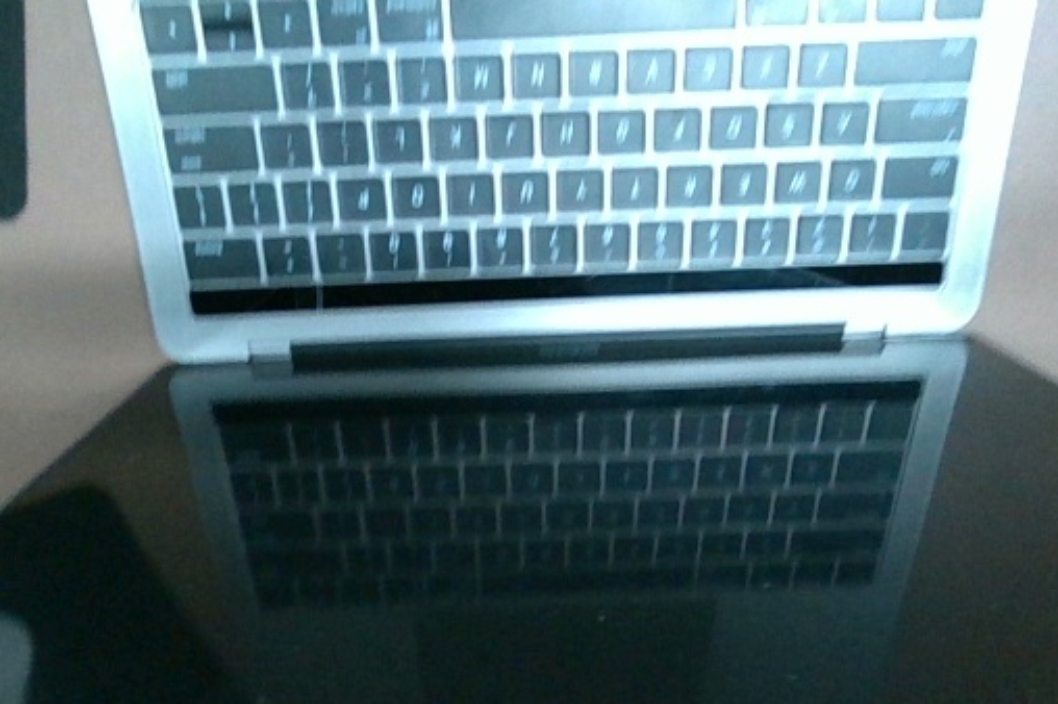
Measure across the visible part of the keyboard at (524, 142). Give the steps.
Physical size ~ 26.9 cm
Edge pixels: (164, 152), (962, 131)
Apparent size = sqrt((962 - 164)**2 + (152 - 131)**2) = 798 px
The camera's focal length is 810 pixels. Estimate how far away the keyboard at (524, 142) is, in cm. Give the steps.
Distance = focal length * physical size / apparent size = 810 * 26.9 / 798 = 27.3 cm
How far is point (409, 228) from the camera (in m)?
0.280
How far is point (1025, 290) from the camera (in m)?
0.297
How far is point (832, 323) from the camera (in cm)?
29.5
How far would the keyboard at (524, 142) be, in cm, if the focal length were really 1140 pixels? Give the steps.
Distance = focal length * physical size / apparent size = 1140 * 26.9 / 798 = 38.4 cm
